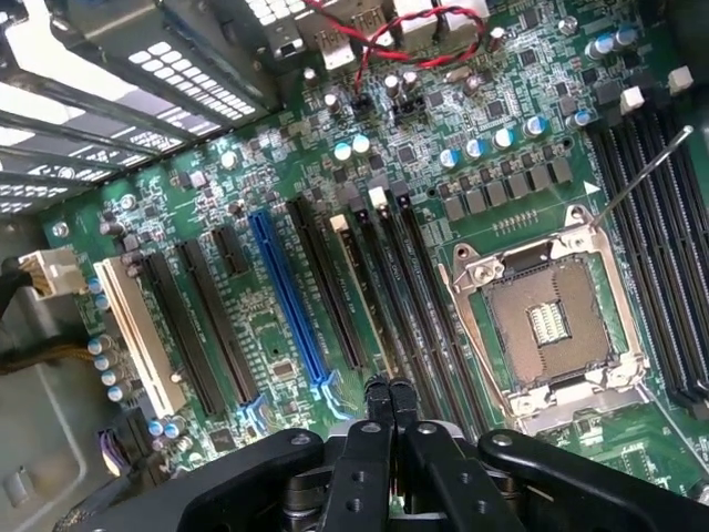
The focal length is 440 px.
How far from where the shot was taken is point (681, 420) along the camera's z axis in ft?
0.703

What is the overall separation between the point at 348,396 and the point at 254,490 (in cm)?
14.3

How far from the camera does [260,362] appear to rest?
23.1cm

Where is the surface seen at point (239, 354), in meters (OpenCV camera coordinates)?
(-0.060, 0.044, 0.230)

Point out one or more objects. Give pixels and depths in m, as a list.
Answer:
- empty socket (548, 321): 0.214 m

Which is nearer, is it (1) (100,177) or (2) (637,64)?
(2) (637,64)

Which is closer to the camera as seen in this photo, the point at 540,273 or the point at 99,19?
the point at 99,19

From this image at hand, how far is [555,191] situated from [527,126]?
0.034 m

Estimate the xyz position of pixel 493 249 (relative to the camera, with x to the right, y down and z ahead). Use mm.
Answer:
(68, -10, 213)

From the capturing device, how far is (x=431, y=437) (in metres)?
0.107

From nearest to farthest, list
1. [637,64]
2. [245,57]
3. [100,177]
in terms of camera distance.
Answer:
[245,57] → [637,64] → [100,177]

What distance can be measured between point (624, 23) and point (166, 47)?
19.6 cm

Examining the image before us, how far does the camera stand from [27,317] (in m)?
0.215

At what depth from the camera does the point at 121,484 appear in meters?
0.183

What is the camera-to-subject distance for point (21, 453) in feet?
0.622

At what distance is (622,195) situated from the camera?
0.173 meters

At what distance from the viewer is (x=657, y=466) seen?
0.718 feet

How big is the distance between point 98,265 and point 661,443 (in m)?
0.297
